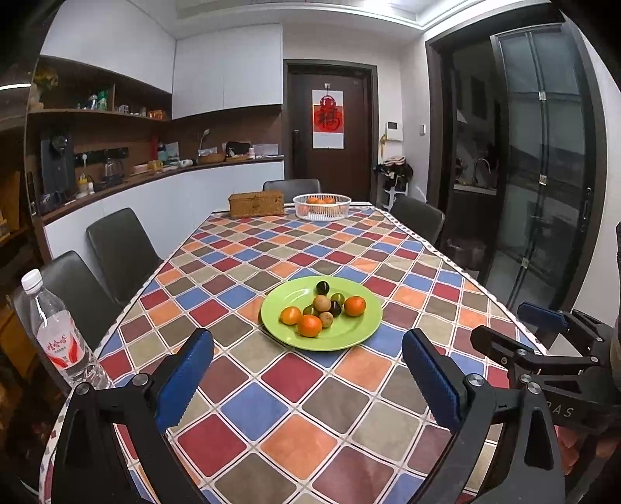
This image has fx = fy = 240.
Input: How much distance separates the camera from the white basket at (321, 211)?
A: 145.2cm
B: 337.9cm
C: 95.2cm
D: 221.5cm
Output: C: 95.2cm
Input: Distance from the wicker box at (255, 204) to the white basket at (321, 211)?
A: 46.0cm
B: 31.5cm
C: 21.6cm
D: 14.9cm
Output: B: 31.5cm
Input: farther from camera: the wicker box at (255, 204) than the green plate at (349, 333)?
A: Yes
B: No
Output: A: Yes
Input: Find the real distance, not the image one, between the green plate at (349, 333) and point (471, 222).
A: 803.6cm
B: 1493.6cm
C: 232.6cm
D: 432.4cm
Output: C: 232.6cm
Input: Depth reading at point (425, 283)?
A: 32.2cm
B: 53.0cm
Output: B: 53.0cm
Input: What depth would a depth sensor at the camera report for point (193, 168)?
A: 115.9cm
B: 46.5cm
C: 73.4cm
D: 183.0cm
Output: D: 183.0cm
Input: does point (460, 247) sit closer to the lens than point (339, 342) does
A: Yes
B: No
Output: B: No
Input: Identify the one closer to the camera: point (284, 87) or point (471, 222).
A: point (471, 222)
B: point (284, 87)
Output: B: point (284, 87)
